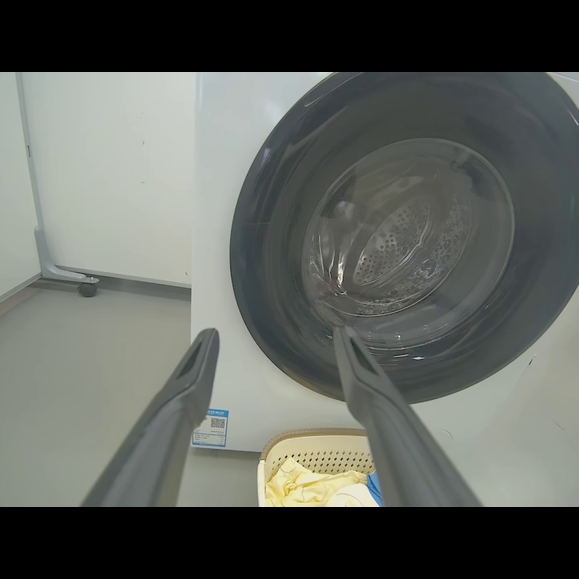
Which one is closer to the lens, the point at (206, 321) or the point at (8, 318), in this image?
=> The point at (206, 321)
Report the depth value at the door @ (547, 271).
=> 36.0 centimetres
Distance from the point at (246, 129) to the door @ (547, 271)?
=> 38.2 centimetres
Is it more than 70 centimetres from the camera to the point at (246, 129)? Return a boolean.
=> False
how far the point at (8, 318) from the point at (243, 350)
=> 82.0 centimetres
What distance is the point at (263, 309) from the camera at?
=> 37.6 centimetres
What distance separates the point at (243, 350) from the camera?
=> 43.6 centimetres
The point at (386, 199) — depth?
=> 36.8 centimetres
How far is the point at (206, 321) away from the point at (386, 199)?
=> 28.1 centimetres
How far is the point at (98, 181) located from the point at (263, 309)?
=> 78.7 centimetres
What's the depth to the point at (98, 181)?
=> 83.4 centimetres
